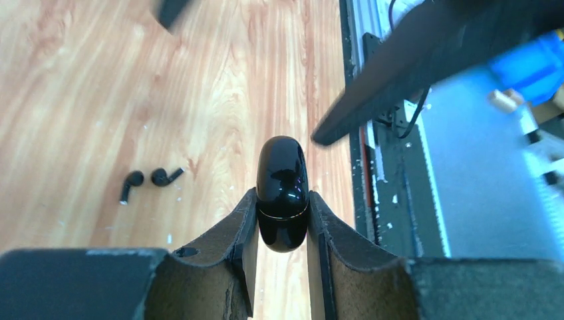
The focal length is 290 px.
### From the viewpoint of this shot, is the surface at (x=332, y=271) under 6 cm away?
No.

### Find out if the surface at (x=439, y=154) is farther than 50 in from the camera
No.

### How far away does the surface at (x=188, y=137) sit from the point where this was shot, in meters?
0.307 m.

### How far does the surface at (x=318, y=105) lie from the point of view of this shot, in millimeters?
416 mm.

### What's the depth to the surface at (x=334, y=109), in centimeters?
12.9 cm.

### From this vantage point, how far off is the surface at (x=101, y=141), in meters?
0.266 m.

